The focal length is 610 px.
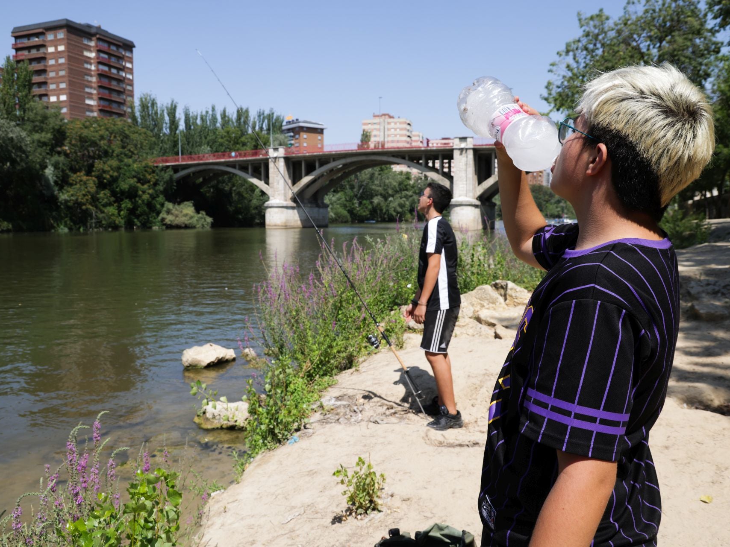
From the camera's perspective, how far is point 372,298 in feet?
24.0

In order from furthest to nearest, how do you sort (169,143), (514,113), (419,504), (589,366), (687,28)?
(169,143), (687,28), (419,504), (514,113), (589,366)

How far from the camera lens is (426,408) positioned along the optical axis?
192 inches

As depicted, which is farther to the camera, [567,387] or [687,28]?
[687,28]

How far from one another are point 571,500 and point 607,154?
62cm

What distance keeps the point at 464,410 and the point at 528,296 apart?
364 cm

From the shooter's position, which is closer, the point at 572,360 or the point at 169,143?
the point at 572,360

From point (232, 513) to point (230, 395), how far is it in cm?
324

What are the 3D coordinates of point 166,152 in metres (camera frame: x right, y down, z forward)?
(-21.12, -12.95, 65.28)

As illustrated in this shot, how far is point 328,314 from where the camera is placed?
665 cm

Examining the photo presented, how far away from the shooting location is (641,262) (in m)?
1.05

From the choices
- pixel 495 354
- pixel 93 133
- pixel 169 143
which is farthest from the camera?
pixel 169 143

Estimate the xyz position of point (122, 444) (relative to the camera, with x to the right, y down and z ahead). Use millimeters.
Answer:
(-2122, 1498, 5352)

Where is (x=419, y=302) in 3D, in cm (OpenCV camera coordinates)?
(41, 22, 459)

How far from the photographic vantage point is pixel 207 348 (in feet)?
25.6

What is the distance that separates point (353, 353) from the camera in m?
6.53

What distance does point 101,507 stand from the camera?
256 cm

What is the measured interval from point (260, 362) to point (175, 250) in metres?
21.7

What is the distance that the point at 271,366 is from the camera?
16.8 ft

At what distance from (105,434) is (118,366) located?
8.31 ft

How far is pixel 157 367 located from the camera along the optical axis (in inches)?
310

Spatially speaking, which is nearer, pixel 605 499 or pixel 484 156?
pixel 605 499

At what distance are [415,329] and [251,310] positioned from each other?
15.6 ft
